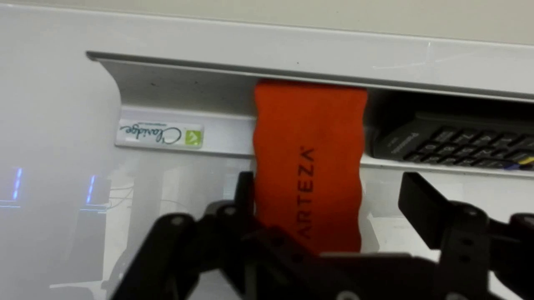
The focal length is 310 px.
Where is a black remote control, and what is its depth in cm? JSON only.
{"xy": [467, 141], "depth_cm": 16.5}
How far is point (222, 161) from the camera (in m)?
0.195
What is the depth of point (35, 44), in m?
0.198
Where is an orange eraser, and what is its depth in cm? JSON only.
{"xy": [309, 133], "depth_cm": 15.5}
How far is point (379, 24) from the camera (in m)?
0.227
